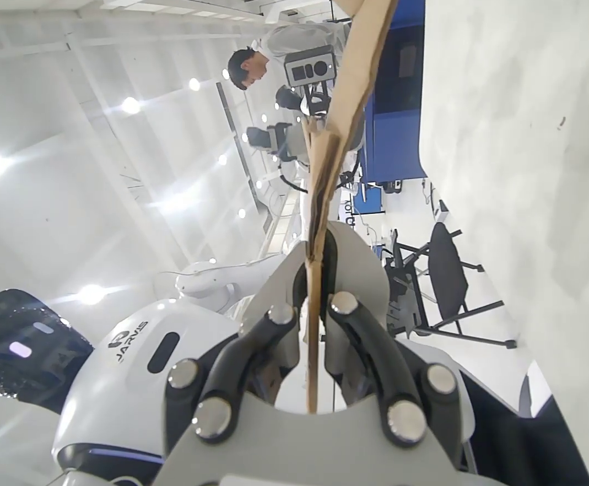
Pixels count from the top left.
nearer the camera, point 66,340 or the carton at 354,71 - the carton at 354,71
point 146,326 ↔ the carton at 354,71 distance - 48.0 centimeters
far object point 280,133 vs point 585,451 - point 280,133
